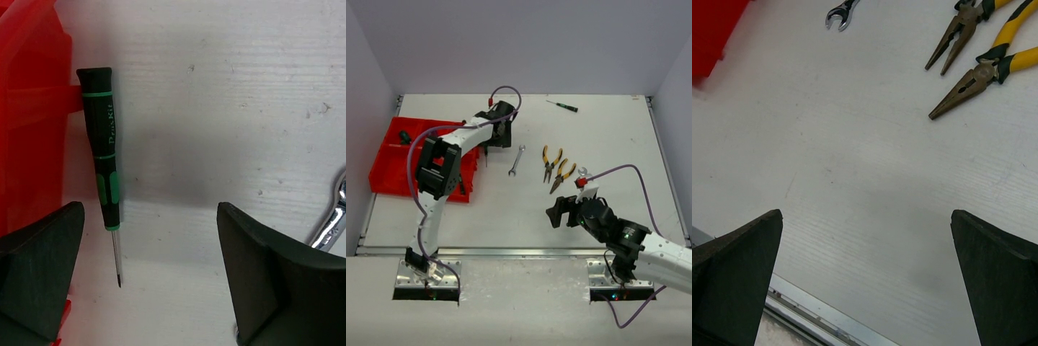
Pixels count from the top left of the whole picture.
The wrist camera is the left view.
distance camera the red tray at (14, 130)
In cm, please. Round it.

The image puts the red tray at (14, 130) at a depth of 11 centimetres.

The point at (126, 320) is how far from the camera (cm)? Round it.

The point at (126, 320) appears at a camera distance of 20 centimetres.

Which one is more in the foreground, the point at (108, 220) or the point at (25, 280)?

Comparing the point at (108, 220) with the point at (25, 280), the nearer to the camera is the point at (25, 280).

